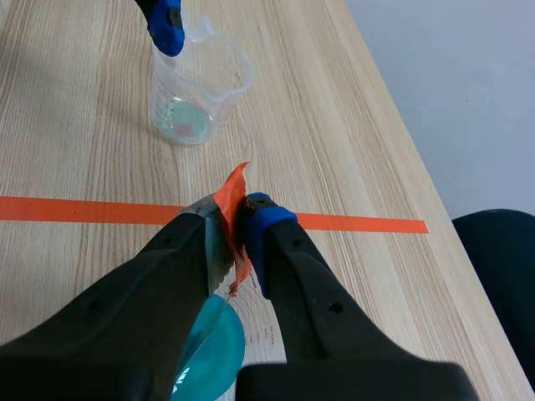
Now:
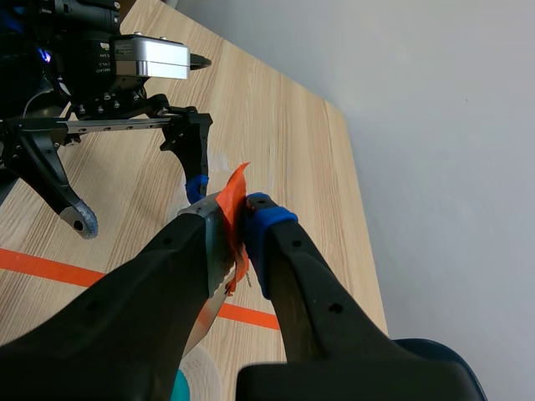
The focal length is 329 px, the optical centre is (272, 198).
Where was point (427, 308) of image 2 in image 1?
[461, 192]
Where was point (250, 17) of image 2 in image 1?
out of view
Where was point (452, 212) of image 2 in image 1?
[482, 73]
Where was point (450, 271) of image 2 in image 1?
[484, 144]
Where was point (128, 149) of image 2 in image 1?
[74, 44]
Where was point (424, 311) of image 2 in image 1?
[458, 195]
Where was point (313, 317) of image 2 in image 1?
on the gripper
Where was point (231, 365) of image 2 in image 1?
hidden
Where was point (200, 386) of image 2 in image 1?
[250, 312]
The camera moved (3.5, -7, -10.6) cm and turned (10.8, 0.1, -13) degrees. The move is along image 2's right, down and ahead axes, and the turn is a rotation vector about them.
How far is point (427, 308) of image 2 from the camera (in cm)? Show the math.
In image 1: (461, 192)
Lens distortion: small
Without the rotation = (461, 192) rotated by (-10.8, -0.1, 13) degrees = (455, 298)
Disparity in x = 455 - 427 = 28 px
Pixels from centre = 455 - 272 = 183 px
Depth = (focal length × move right - pixels from centre × move ahead) / disparity = (329 × 3.5 - 183 × (-10.6)) / 28 = (1151.5 - (-1939.8)) / 28 = 3091.3 / 28 = 110.4 cm
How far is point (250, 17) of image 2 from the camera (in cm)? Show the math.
In image 1: out of view, so can't triangulate
Estimated depth ≈ 97.9 cm
